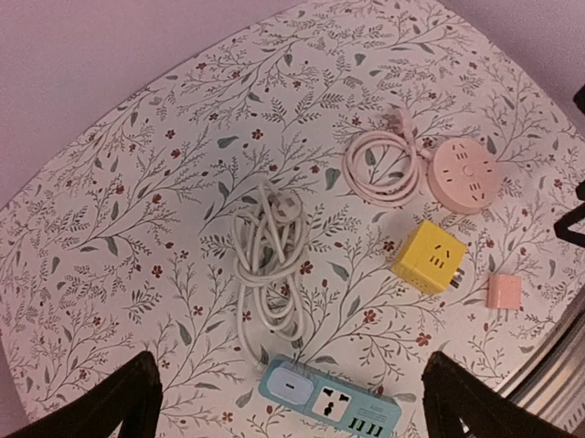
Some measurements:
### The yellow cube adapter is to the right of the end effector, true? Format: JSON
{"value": true}

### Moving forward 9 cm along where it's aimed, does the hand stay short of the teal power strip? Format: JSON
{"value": true}

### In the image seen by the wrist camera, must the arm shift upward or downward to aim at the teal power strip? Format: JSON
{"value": "down"}

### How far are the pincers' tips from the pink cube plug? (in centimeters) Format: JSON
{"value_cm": 33.8}

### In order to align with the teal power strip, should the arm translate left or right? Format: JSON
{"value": "right"}

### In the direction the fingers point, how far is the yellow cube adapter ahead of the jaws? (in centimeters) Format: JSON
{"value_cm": 19.0}

